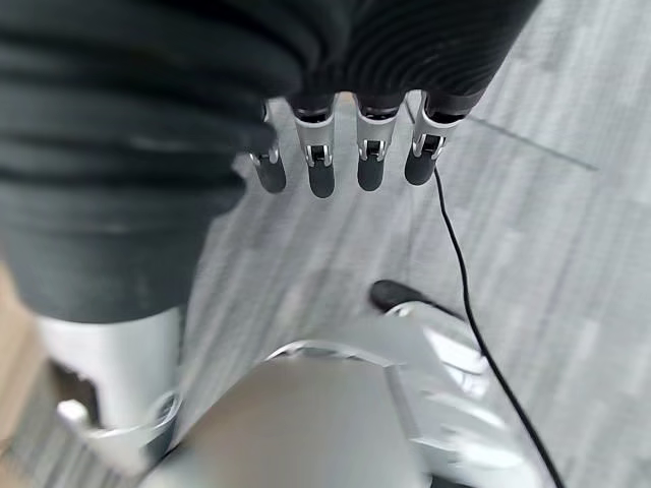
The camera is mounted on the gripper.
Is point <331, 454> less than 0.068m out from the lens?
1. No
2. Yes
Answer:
1. No
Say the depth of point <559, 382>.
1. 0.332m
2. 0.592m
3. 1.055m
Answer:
2. 0.592m
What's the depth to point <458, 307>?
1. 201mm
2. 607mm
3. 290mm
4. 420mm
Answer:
2. 607mm
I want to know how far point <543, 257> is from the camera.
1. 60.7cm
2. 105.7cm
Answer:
1. 60.7cm
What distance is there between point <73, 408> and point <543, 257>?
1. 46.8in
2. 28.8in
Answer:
2. 28.8in
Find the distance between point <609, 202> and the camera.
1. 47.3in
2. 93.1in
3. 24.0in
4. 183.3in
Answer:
3. 24.0in
